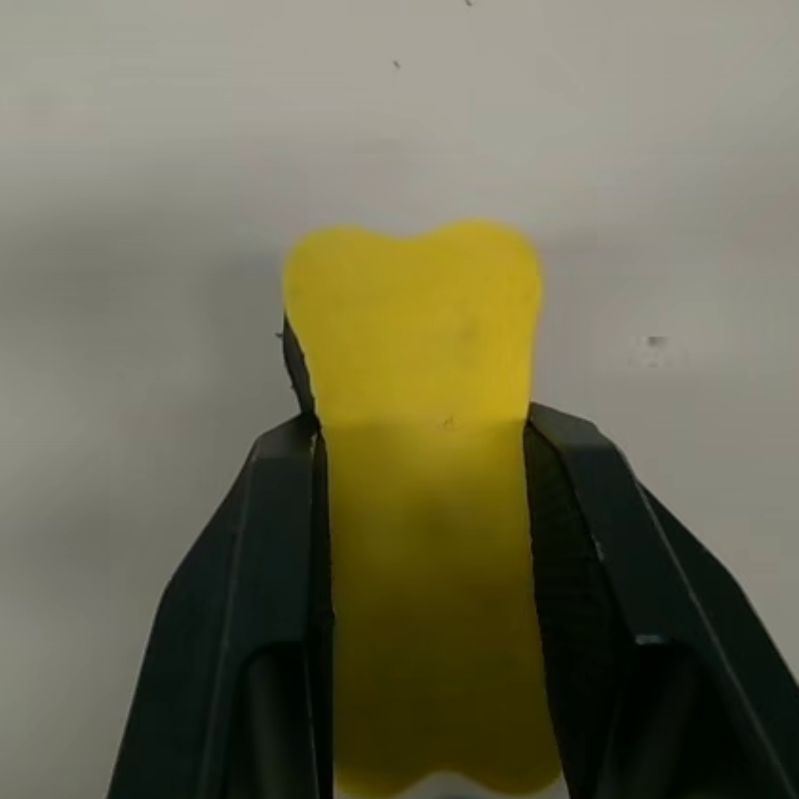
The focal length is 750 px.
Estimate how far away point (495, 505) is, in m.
0.085
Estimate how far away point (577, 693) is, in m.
0.069
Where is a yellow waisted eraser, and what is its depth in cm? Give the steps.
Pixel: (415, 328)
Edge pixels: (411, 238), (430, 770)
Size in pixels = √((430 − 411)² + (770 − 238)²) = 532 px
Real size ≈ 5.9 cm
Depth = focal length × real size ÷ size in pixels = 750 × 5.9 ÷ 532 = 8.3 cm
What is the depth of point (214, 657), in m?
0.060
